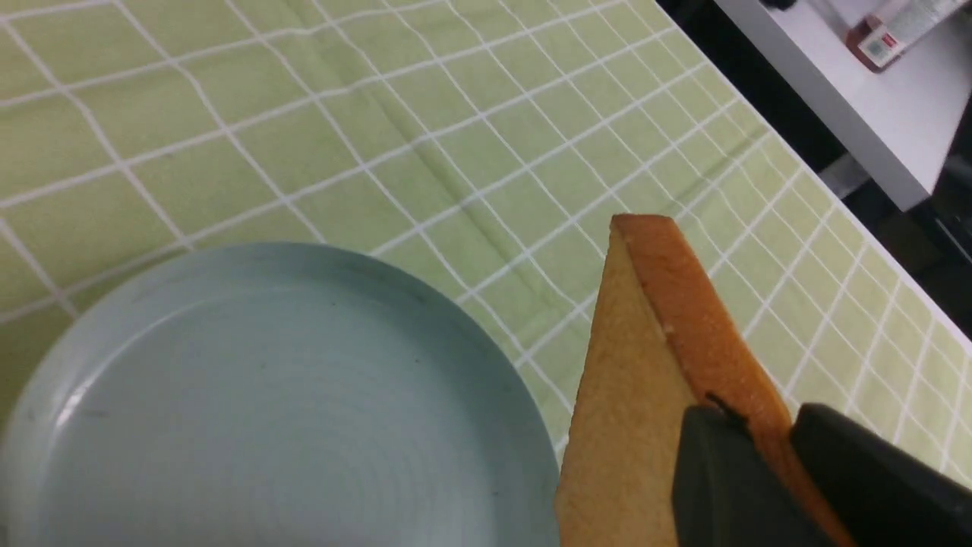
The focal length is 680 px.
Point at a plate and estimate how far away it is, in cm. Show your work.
Position in the image: (275, 401)
Edges: (22, 394), (529, 395)
Span in pixels = √((529 - 22)² + (395 - 394)²) = 507 px
Real span ≈ 18.7 cm
Distance = focal length · real span / span in pixels = 680 · 18.7 / 507 = 25.1 cm
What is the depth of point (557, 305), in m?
0.391
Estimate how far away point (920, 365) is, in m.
0.566
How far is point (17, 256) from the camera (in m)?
0.253
